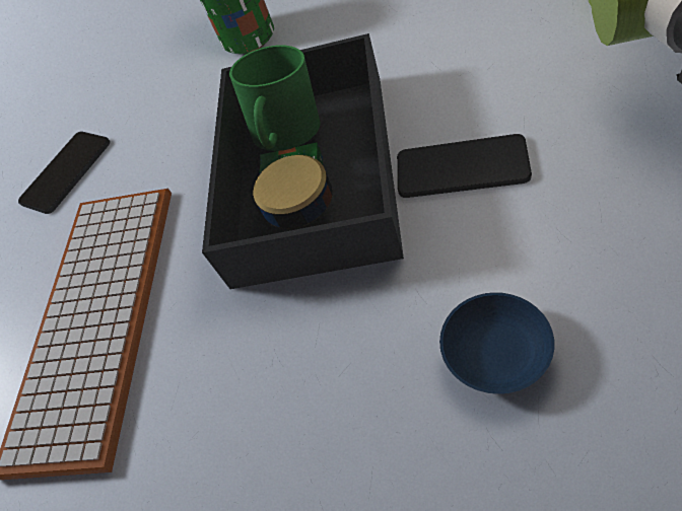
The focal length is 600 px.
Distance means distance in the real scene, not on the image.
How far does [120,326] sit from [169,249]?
4.60 inches

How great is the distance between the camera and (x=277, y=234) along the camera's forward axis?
0.607m

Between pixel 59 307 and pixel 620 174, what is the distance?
651mm

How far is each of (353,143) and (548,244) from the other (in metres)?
0.278

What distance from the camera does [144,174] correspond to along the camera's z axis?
82.5 cm

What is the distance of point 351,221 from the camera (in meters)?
0.594

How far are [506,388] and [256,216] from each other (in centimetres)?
36.2

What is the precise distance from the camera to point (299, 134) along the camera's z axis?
0.731 metres

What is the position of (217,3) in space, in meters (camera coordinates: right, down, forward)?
(-0.176, -0.360, 0.852)

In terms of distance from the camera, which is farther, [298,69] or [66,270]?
[66,270]

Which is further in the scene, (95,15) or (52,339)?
(95,15)

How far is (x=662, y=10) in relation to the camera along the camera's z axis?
0.522m

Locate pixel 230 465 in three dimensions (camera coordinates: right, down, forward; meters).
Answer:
(-0.104, 0.198, 0.562)

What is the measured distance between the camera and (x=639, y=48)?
0.734 m

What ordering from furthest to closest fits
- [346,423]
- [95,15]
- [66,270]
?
[95,15]
[66,270]
[346,423]

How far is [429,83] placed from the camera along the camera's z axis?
2.589 ft

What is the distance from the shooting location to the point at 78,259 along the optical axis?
740 millimetres
